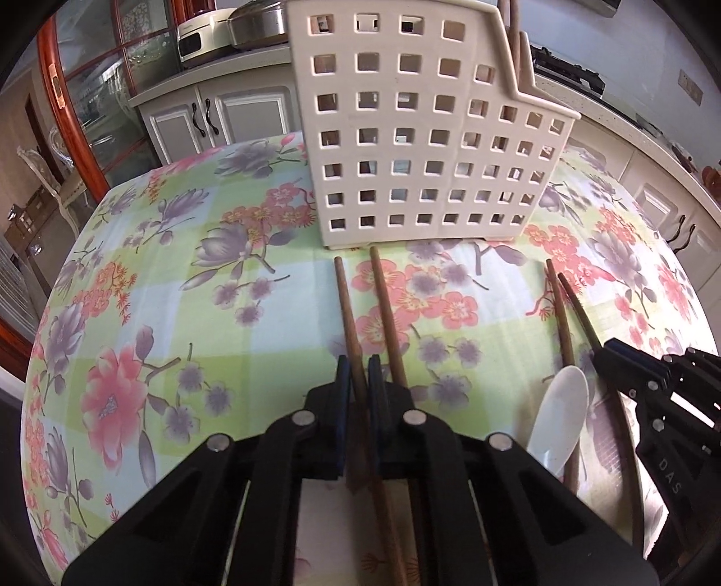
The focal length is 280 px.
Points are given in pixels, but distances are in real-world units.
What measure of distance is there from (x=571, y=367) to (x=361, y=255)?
5.31 inches

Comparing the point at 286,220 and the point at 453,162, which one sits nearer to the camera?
the point at 453,162

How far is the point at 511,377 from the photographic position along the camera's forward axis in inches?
4.95

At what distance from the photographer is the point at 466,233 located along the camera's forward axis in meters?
0.168

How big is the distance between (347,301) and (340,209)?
5.0 centimetres

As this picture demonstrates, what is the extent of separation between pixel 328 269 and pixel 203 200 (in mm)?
153

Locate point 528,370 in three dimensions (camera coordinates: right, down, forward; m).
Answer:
(0.092, 0.040, 0.127)

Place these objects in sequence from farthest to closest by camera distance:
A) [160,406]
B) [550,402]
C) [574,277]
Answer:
[574,277] > [160,406] > [550,402]

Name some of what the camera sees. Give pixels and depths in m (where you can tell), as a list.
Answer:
- rice cooker [203,35]
- cream perforated basket [428,135]: 0.110 m
- red-framed glass door [54,90]

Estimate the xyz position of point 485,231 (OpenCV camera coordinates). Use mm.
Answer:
(83, -43, 166)

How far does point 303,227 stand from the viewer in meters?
0.188

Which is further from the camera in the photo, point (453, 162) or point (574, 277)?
point (574, 277)

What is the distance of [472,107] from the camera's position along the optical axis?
99 millimetres

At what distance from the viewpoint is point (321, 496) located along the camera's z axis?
0.098m

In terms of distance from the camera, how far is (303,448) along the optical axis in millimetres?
71

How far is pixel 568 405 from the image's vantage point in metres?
0.095

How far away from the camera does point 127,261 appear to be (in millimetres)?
180

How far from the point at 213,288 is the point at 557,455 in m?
0.218
